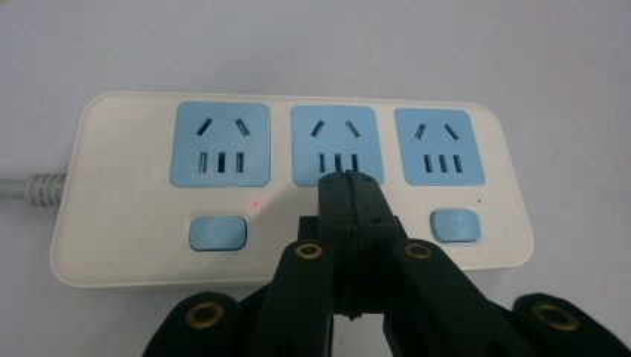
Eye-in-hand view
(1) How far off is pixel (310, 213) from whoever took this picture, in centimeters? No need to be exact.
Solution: 11
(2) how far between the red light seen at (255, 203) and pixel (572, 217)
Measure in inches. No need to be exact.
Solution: 6
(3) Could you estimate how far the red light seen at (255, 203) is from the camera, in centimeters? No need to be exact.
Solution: 11
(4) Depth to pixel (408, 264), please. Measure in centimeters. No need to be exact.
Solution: 7
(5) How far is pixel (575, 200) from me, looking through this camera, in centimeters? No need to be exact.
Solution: 17
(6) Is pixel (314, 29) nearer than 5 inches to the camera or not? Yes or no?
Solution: no
